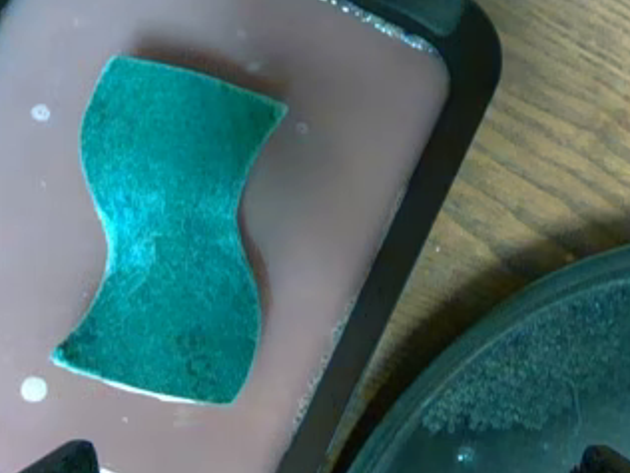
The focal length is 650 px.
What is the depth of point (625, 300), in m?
0.28
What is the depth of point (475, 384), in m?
0.27
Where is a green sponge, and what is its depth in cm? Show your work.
Position in the image: (176, 128)
Opposite edges: (151, 391), (190, 72)
Span in the image = sqrt((190 - 151)^2 + (391 - 72)^2) = 321 px
Real span ≈ 11.1 cm
Depth = focal length * real span / span in the image = 650 * 11.1 / 321 = 22.5 cm
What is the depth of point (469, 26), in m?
0.24
